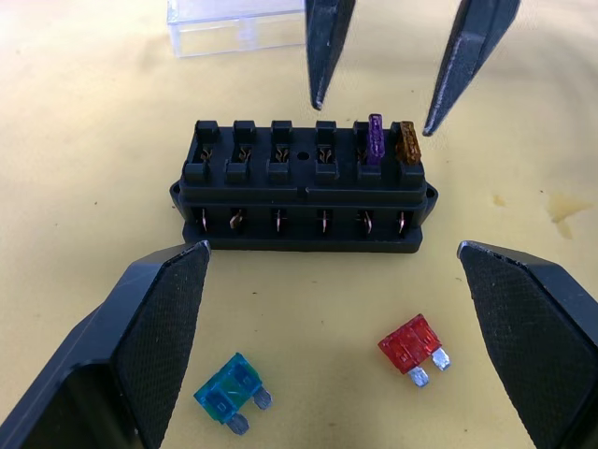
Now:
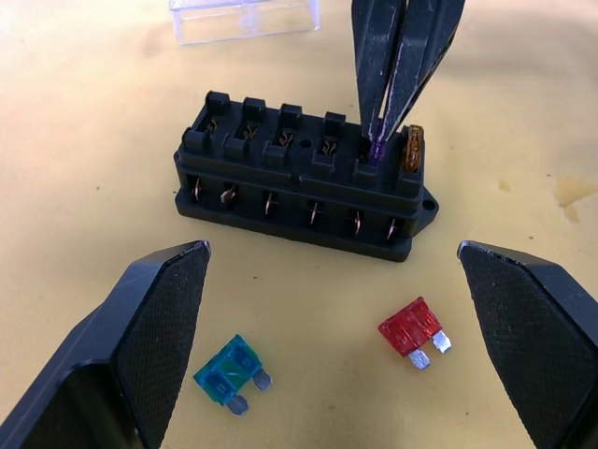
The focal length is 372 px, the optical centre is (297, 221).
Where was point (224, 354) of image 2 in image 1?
[225, 372]
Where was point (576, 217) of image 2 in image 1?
[568, 232]
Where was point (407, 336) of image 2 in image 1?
[407, 353]
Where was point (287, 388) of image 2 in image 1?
[288, 406]
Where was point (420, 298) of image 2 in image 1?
[420, 315]
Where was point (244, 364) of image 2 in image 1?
[244, 382]
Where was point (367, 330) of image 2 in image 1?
[369, 344]
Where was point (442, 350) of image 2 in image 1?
[441, 367]
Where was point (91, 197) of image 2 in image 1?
[89, 212]
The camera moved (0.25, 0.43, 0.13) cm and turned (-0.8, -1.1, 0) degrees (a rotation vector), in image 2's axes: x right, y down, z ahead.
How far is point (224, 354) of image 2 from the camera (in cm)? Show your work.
In image 1: (225, 372)
Lens distortion: small
With the camera's turn undone = (225, 372) rotated by (0.8, 1.1, 0) degrees = (233, 365)
Parallax in y = 365 - 354 = 11 px
Pixels from centre = 365 - 221 = 144 px
Depth = (focal length * move down - pixels from centre * move ahead) / parallax = (372 * 0.43 - 144 * 0.13) / 11 = (159.96 - 18.72) / 11 = 141.24 / 11 = 12.8 cm
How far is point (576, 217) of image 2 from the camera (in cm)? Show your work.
In image 1: (568, 232)
Lens distortion: small
With the camera's turn undone = (568, 232) rotated by (0.8, 1.1, 0) degrees = (579, 227)
Parallax in y = 227 - 217 = 10 px
Pixels from centre = 227 - 221 = 6 px
Depth = (focal length * move down - pixels from centre * move ahead) / parallax = (372 * 0.43 - 6 * 0.13) / 10 = (159.96 - 0.78) / 10 = 159.18 / 10 = 15.9 cm
